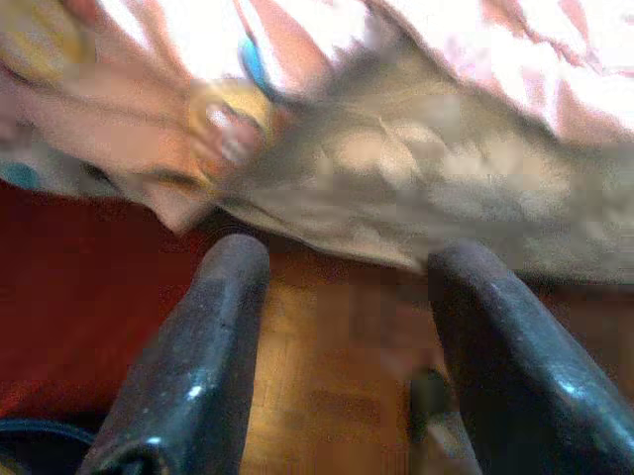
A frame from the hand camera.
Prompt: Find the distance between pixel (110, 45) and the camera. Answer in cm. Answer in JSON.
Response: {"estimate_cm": 26.2}

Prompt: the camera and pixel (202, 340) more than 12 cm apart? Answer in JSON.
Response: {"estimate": false}

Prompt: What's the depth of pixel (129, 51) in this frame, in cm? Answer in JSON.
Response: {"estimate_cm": 26.1}

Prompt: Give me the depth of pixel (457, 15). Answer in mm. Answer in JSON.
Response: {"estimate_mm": 289}

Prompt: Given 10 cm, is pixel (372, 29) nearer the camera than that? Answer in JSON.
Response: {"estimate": false}

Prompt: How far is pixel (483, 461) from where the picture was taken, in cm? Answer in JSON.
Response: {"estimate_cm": 7.2}

